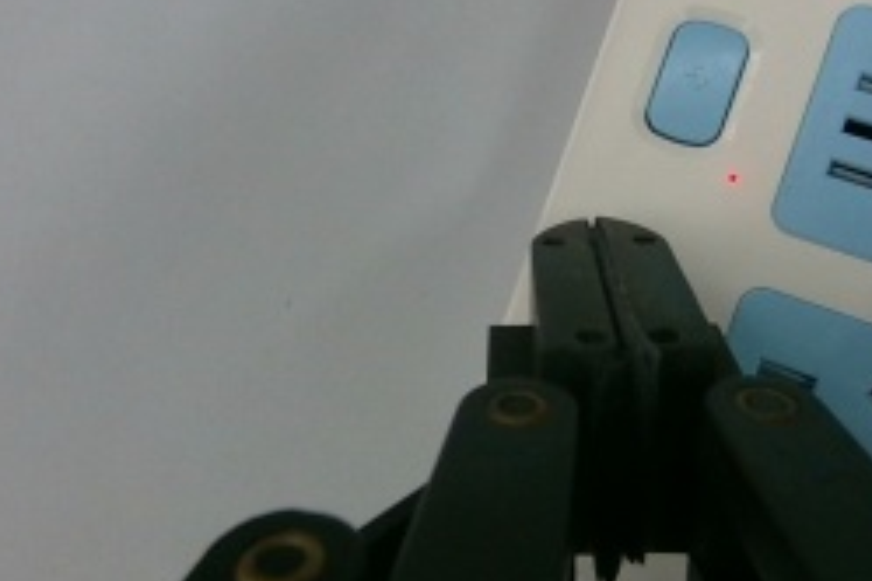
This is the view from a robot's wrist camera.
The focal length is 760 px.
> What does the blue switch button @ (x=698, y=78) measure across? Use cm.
Roughly 1.2 centimeters.
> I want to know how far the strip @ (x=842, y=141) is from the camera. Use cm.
Roughly 10.6 centimeters.
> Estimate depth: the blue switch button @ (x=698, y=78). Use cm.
Roughly 11.1 centimeters.
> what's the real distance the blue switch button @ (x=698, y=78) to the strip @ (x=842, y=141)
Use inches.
Roughly 0.9 inches.
